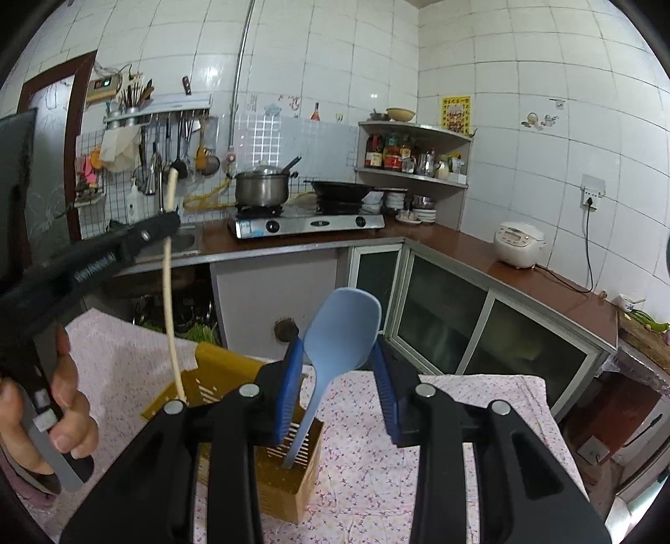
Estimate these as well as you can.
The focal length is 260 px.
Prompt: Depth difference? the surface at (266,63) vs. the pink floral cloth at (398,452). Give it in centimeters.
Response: Around 78.1 cm

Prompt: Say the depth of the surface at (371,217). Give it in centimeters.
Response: Around 121.4 cm

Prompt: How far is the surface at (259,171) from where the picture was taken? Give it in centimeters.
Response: Around 97.7 cm

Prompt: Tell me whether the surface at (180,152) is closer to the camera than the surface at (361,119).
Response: Yes

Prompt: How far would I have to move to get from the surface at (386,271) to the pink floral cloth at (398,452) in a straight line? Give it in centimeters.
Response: Around 107.5 cm

